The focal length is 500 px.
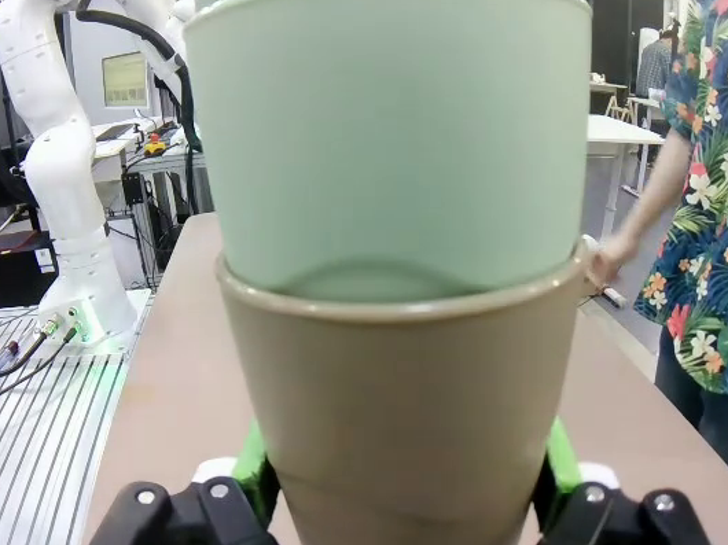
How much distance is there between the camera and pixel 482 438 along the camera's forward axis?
0.08 m

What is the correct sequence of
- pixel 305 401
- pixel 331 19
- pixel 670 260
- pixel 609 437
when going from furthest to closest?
pixel 670 260, pixel 609 437, pixel 305 401, pixel 331 19

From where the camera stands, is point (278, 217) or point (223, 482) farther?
point (223, 482)

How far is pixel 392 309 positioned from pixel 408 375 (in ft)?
0.04

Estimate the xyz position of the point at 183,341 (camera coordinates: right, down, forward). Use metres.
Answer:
(-0.235, 0.089, 0.610)

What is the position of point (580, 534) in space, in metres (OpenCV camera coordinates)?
(0.040, 0.049, 0.076)

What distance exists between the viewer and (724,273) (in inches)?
20.01

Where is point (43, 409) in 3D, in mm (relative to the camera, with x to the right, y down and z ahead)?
(-527, 225, 671)

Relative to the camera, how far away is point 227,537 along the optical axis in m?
0.08

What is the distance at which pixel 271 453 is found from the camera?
0.10 metres

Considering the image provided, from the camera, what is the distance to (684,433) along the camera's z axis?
417 mm

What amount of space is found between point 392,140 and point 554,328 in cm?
4.3

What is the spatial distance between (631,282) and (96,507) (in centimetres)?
281.0

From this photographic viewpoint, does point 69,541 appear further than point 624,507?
Yes

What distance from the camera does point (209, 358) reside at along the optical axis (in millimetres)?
577

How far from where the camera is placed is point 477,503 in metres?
0.09

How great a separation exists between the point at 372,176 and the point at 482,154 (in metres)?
0.01

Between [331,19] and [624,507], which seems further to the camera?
[624,507]

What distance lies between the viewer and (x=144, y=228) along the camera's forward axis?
2387mm

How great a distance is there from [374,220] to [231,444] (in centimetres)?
44.2

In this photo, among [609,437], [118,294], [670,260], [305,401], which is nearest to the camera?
[305,401]

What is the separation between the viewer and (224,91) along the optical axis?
0.222ft

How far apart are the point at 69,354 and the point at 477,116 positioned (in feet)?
3.11
